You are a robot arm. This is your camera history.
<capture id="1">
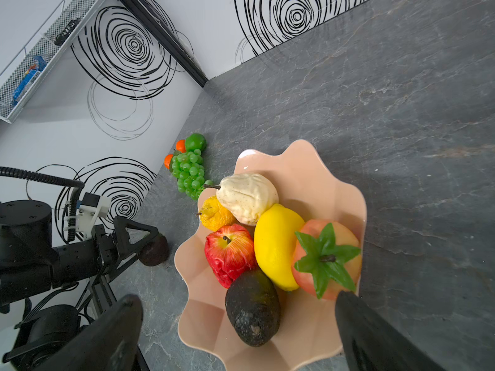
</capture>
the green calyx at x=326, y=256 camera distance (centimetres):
14.9
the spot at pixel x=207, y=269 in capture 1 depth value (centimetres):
29.7
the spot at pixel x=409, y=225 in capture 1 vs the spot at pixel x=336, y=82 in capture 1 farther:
spot at pixel x=336, y=82 in capture 1
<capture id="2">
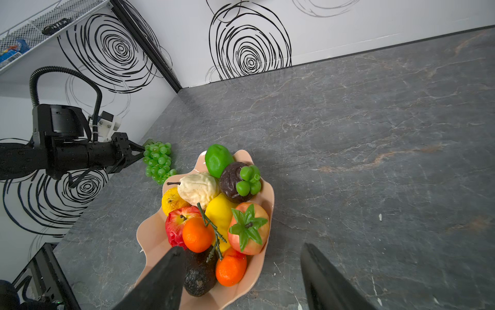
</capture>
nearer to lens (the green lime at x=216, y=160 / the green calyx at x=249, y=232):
green calyx
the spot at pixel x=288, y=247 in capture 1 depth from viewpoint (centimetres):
20.8
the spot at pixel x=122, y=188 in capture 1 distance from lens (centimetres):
67.3
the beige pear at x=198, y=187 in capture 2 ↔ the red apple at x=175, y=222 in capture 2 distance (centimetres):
6.1
